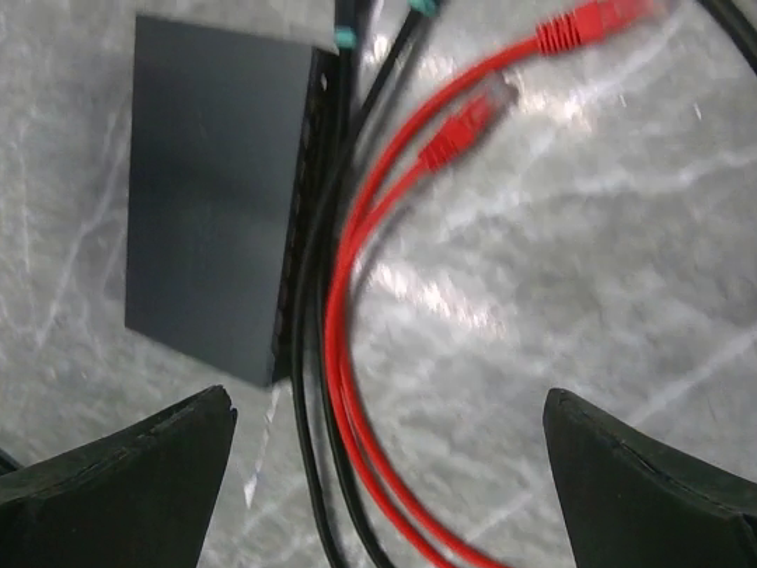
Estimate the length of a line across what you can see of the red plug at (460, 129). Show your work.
True span ~ 4.5 cm
Edges: (424, 166), (508, 83)
Span in pixels = sqrt((508 - 424)**2 + (166 - 83)**2) = 118 px
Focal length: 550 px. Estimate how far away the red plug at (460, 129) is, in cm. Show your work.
Depth = focal length * true span / span in pixels = 550 * 4.5 / 118 = 21.0 cm
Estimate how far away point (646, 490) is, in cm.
8.6
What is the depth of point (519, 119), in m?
0.216
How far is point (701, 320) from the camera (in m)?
0.205
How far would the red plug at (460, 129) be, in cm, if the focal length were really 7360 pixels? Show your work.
Depth = focal length * true span / span in pixels = 7360 * 4.5 / 118 = 280.7 cm
